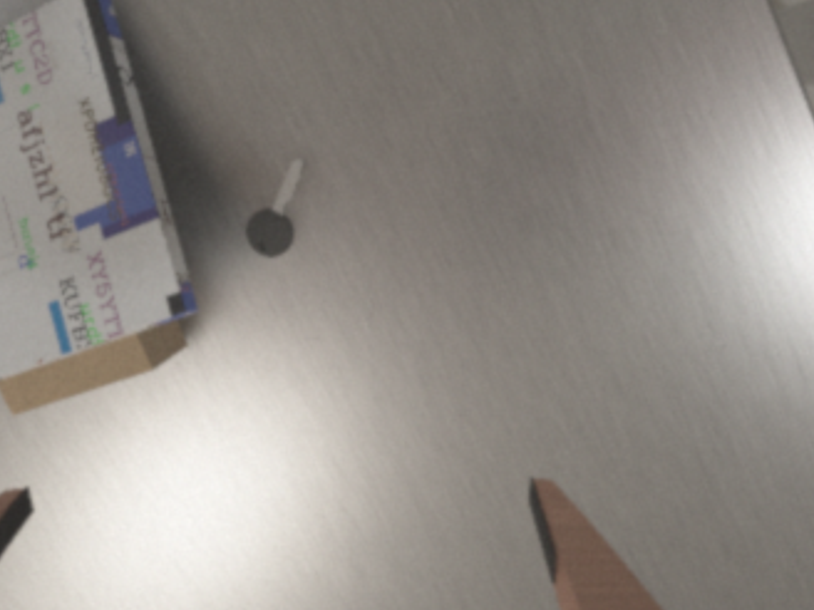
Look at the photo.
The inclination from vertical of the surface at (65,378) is 90 deg.
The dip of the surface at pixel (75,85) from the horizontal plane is 16 deg.
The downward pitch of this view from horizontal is 70 deg.
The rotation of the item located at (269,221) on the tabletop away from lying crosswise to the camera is 79 deg.
